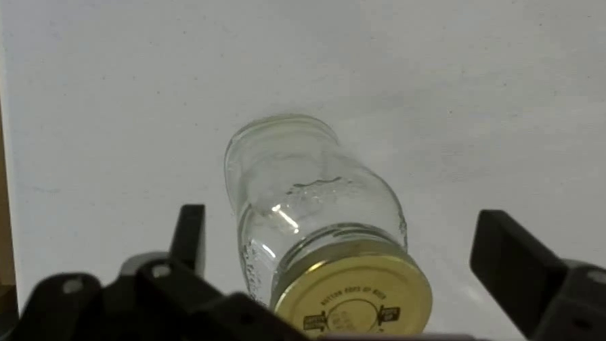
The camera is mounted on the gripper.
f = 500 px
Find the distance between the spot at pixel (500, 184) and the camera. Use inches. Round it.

The spot at pixel (500, 184) sits about 16 in away.

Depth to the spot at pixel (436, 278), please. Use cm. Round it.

Looks like 42 cm.

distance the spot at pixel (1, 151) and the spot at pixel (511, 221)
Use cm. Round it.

Roughly 33 cm.

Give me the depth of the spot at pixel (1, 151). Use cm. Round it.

Looks like 33 cm.

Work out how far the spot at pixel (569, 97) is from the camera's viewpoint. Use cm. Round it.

Maybe 39 cm.

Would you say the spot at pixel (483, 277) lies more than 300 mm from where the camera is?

no

